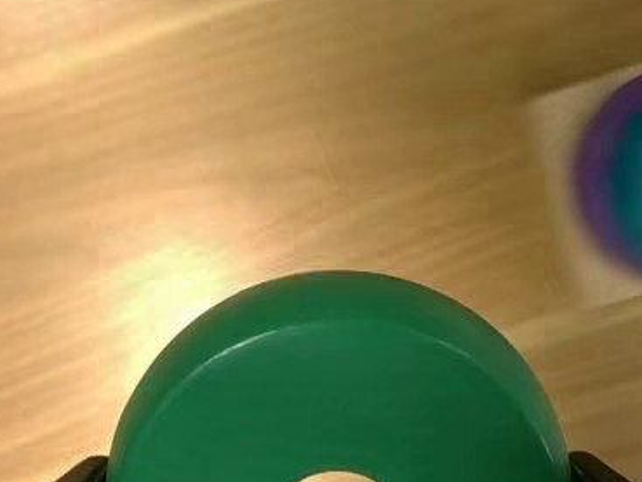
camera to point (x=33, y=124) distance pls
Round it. It's 27 centimetres away.
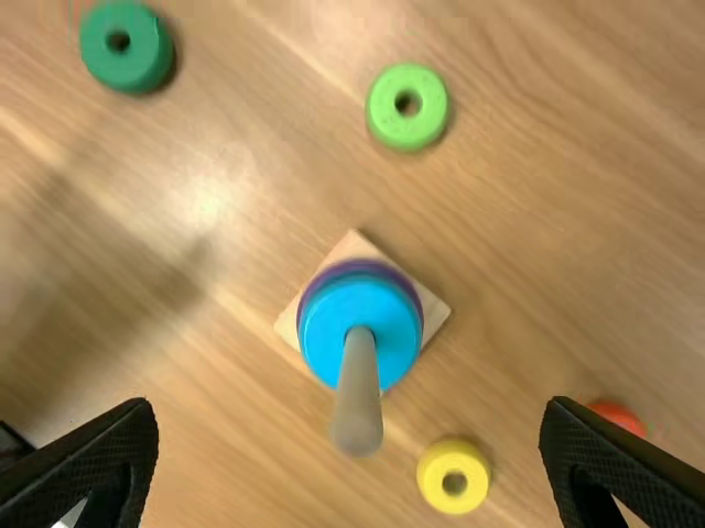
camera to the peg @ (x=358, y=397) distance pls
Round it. It's 14 centimetres away.
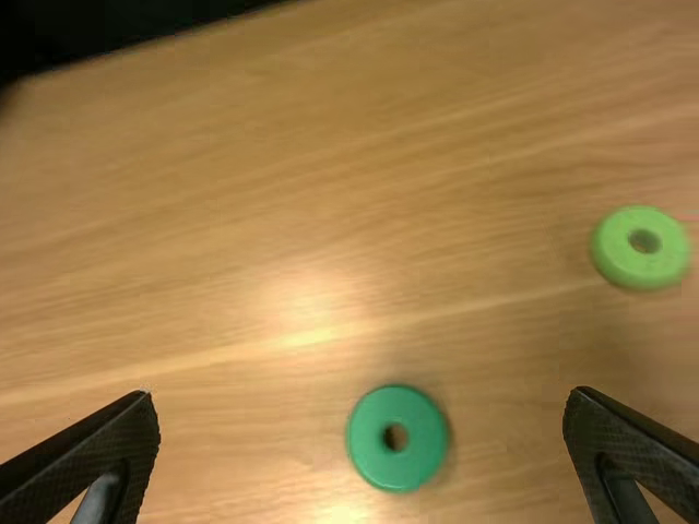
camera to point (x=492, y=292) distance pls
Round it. It's 28 centimetres away.
